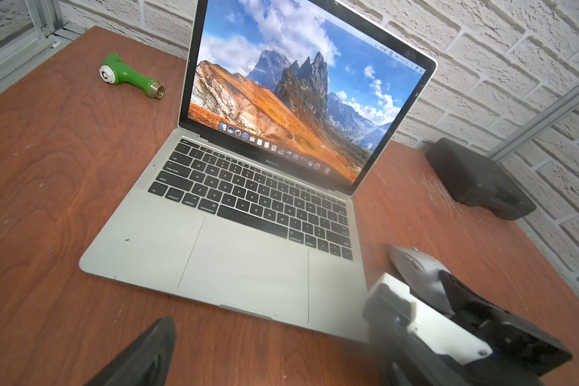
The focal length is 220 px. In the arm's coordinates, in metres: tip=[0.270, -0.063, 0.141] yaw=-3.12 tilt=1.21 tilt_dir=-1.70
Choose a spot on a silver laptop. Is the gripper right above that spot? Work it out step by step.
Silver laptop: at (236, 262)
Where the gripper would land: (219, 362)
Offset right in the picture ≈ 0.005 m
Offset up in the picture ≈ 0.086 m
Picture right, in the arm's axes = (cos(yaw), sin(yaw)) = (cos(-3.12), sin(-3.12)) = (-1.000, -0.022)
Picture up, in the arm's axes = (-sin(yaw), cos(yaw)) = (0.022, -1.000)
Move = offset right * picture right + offset up * picture up = 0.005 * (-1.000, -0.022) + 0.086 * (0.022, -1.000) = (-0.003, -0.086) m
Target = tip + move = (0.270, -0.063) + (-0.003, -0.086) = (0.267, -0.149) m
Distance to move = sqrt((-0.003)^2 + (-0.086)^2) = 0.086 m
Lined up (within 0.02 m)? 0.086 >= 0.02, so no
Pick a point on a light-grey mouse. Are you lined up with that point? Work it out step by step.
Light-grey mouse: at (415, 265)
Where the gripper would land: (219, 362)
Offset right in the picture ≈ 0.244 m
Offset up in the picture ≈ 0.107 m
Picture right, in the arm's axes = (cos(yaw), sin(yaw)) = (cos(-3.12), sin(-3.12)) = (-1.000, -0.022)
Picture up, in the arm's axes = (-sin(yaw), cos(yaw)) = (0.022, -1.000)
Move = offset right * picture right + offset up * picture up = 0.244 * (-1.000, -0.022) + 0.107 * (0.022, -1.000) = (-0.242, -0.112) m
Target = tip + move = (0.270, -0.063) + (-0.242, -0.112) = (0.028, -0.175) m
Distance to move = sqrt((-0.242)^2 + (-0.112)^2) = 0.267 m
Lined up (within 0.02 m)? 0.267 >= 0.02, so no
